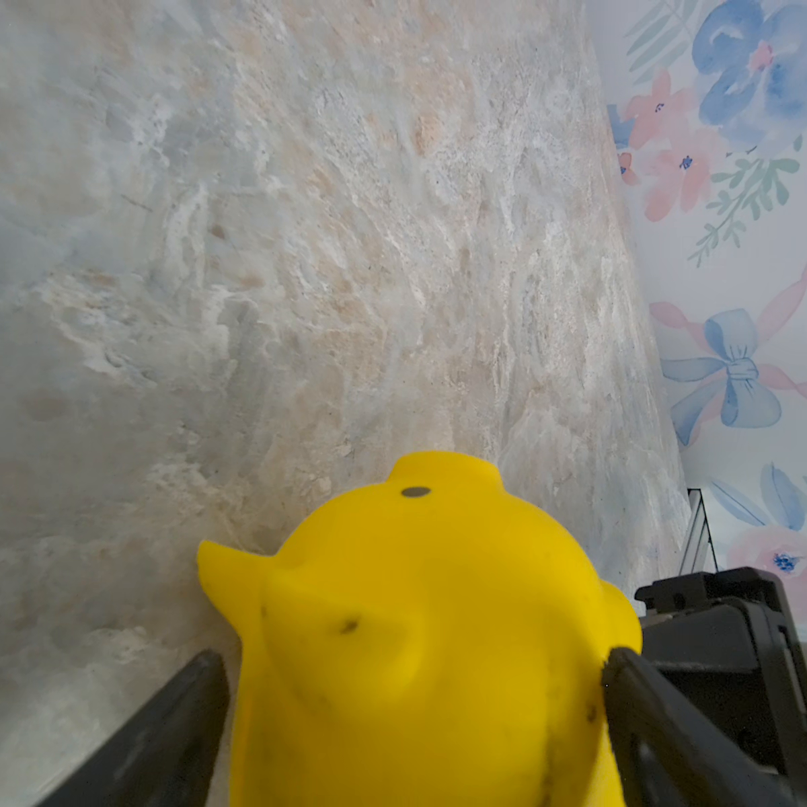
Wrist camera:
Up or down in image to aim the jaws at the piggy bank at [432, 620]:
up
fingertip-to-piggy bank at [432, 620] lateral offset:
right: 0.003 m
the piggy bank at [432, 620] range from camera:
0.090 m
